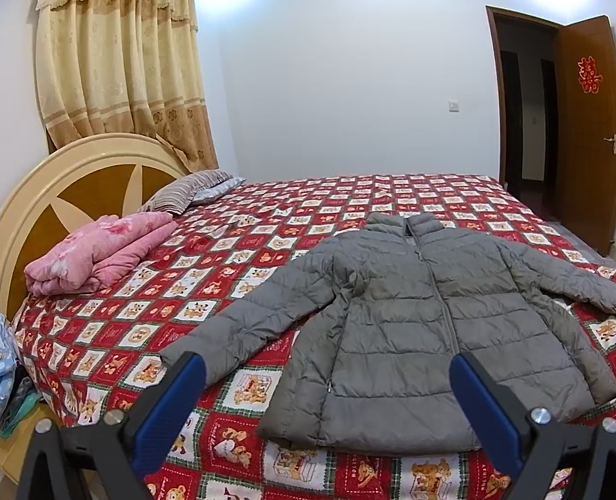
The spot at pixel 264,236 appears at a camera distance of 0.9 meters.
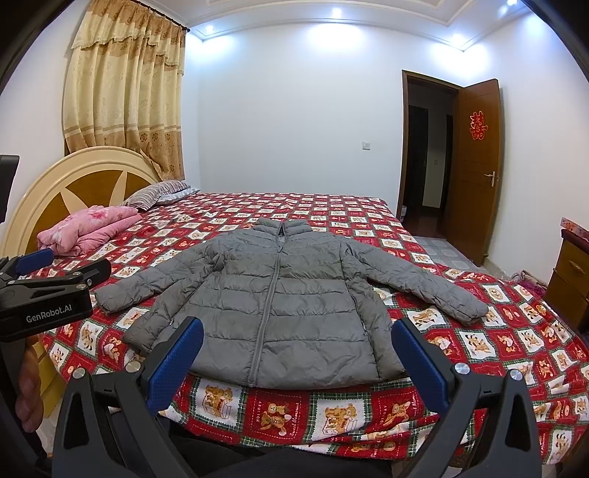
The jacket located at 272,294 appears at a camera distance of 0.5 meters.
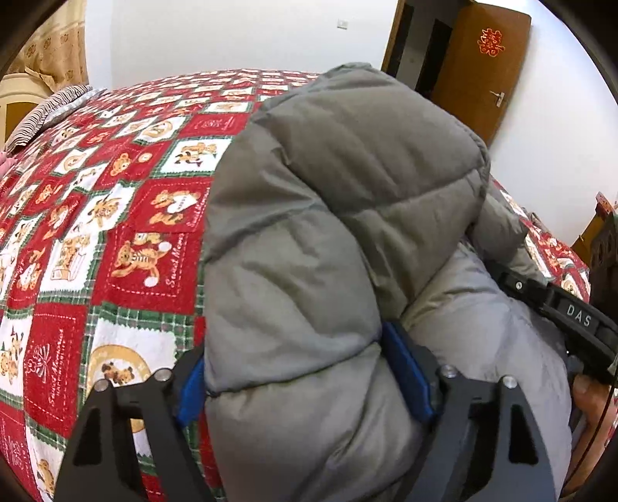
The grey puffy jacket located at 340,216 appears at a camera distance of 0.1 meters.
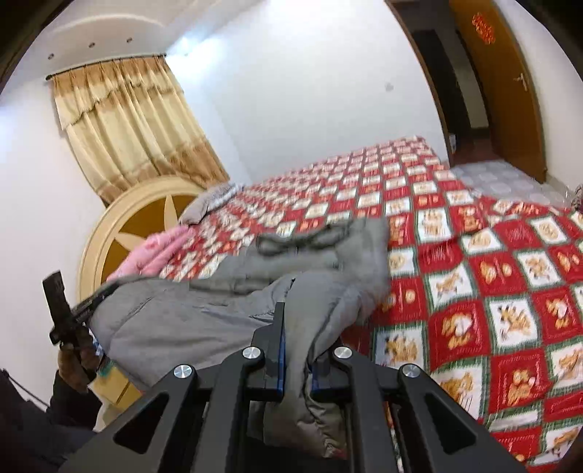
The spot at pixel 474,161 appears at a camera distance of 2.0 meters.
